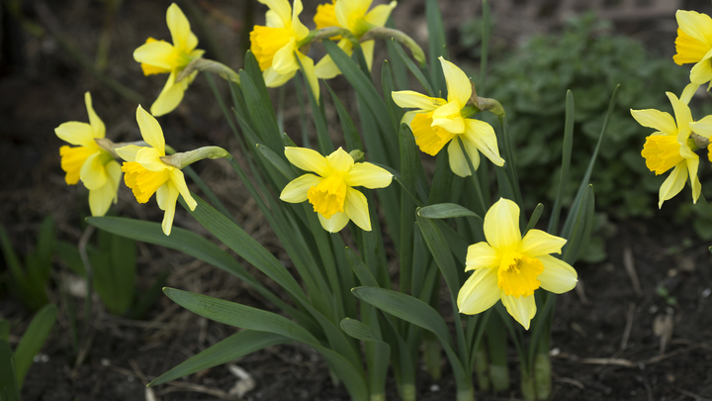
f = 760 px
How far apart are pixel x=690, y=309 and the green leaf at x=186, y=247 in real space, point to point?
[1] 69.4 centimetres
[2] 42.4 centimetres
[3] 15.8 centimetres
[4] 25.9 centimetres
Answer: [2] 42.4 centimetres
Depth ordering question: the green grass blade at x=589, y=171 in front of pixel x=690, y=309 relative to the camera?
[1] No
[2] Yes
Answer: [2] Yes
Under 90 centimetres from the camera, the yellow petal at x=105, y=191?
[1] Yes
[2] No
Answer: [1] Yes
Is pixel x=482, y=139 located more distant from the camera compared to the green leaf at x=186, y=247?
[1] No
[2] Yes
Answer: [1] No
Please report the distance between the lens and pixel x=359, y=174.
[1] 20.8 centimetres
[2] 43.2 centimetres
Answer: [2] 43.2 centimetres
